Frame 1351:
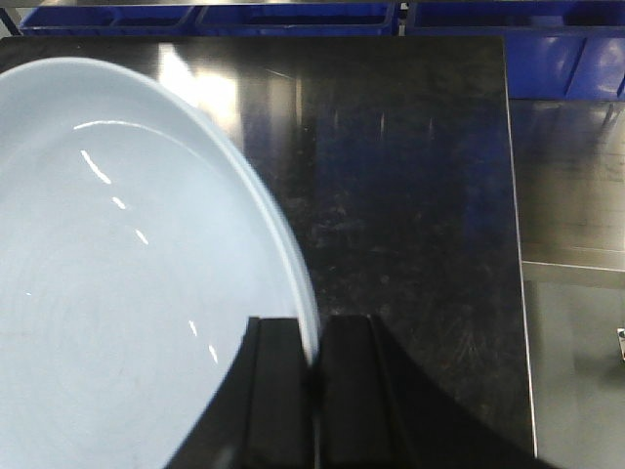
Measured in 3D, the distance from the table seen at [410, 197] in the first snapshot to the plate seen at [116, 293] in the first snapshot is 11.4 in.
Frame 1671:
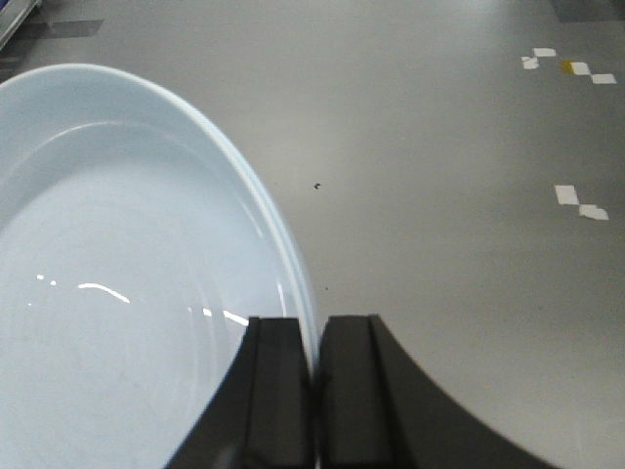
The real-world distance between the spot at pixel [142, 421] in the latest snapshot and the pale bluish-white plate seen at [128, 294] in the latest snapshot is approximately 1.5 in.
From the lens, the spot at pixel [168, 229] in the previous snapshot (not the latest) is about 6.5 in away.
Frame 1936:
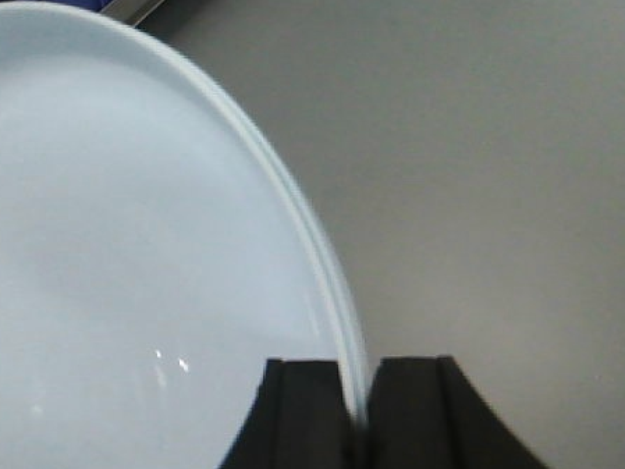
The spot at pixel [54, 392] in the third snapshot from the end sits 6.7 in from the camera.
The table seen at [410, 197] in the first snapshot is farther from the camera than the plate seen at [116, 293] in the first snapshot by 9.5 in.
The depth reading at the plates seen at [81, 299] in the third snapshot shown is 6.2 in.
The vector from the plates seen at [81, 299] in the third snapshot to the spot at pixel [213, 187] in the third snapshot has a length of 1.7 in.
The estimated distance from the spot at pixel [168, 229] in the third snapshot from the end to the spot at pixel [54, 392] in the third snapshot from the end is 2.8 in.
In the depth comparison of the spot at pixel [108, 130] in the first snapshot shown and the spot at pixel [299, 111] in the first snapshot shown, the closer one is the spot at pixel [108, 130] in the first snapshot shown.
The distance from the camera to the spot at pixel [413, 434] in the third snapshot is 3.6 in.
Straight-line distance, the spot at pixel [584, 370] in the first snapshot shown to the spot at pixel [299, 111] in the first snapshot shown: 36.9 in.
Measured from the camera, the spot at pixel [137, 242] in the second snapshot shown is 6.1 in away.
